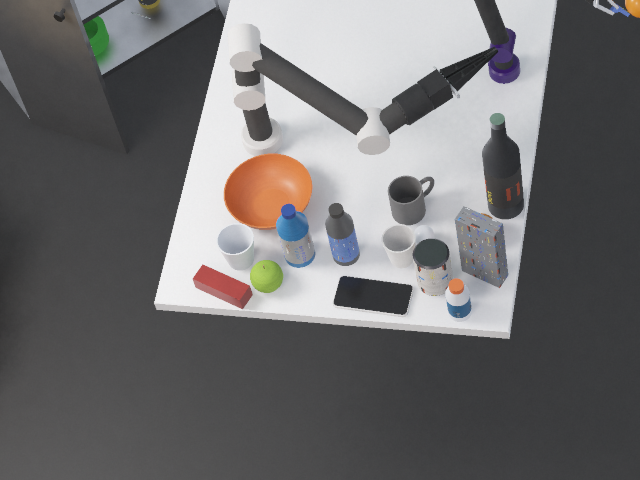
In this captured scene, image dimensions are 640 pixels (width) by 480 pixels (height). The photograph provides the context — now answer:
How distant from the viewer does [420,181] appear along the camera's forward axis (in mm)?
4128

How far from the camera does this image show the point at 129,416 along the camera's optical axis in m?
4.697

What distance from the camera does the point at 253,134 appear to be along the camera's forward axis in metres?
4.268

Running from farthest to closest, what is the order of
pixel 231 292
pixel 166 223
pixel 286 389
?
pixel 166 223 → pixel 286 389 → pixel 231 292

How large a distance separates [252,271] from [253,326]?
0.720 metres

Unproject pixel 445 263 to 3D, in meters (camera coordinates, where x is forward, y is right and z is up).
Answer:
(3.970, 0.251, -0.047)

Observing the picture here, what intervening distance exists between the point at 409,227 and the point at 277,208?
31.8 cm

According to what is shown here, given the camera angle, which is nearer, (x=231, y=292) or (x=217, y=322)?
(x=231, y=292)

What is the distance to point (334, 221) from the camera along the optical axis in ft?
13.152

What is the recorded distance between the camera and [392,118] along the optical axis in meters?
4.068

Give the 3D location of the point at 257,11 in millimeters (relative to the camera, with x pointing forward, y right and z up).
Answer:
(4532, -143, 521)

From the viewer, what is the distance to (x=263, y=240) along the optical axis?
4.185 metres

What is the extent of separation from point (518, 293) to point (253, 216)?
0.825m

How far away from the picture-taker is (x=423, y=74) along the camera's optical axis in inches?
171.98

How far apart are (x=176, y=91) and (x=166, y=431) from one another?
3.298ft

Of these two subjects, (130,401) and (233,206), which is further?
(130,401)

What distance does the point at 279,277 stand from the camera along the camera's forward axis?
4.076m
